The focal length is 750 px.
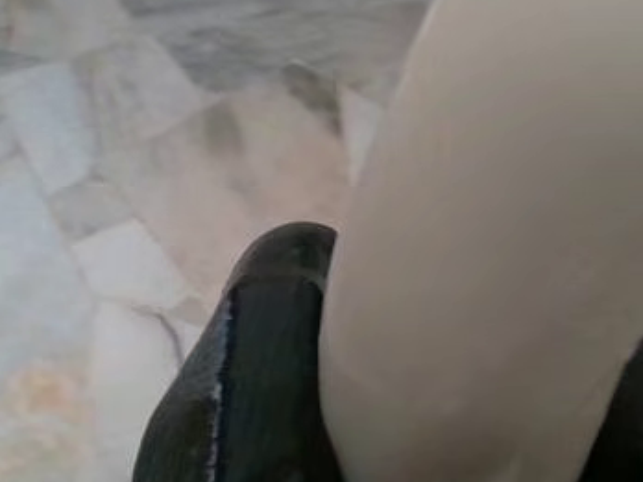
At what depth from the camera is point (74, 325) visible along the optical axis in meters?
0.960

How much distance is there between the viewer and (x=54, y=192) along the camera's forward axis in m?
1.125

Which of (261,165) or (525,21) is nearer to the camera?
(525,21)

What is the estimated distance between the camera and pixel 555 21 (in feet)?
0.207

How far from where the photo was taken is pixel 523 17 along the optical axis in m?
0.065

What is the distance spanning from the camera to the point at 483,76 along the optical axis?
69mm

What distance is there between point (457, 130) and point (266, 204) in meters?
1.028

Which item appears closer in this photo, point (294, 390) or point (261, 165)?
point (294, 390)

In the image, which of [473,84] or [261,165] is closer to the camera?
[473,84]

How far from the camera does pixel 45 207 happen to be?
110.4 cm

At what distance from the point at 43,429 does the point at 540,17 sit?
903mm

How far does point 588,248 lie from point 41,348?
3.133 feet

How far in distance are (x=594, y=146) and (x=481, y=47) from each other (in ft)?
0.045

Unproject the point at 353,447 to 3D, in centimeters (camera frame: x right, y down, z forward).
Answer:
(0.3, 1.7, 6.3)

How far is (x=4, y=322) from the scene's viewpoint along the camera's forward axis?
0.966 m

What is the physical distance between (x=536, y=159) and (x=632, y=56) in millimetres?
12

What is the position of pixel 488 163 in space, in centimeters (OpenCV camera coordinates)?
(1.6, -0.7, 7.0)

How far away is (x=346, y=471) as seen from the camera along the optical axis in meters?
0.064

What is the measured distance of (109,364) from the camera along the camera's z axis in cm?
91.8

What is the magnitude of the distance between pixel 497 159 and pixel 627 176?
1.1cm

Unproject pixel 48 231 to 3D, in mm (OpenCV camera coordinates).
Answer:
(-387, -13, 1072)
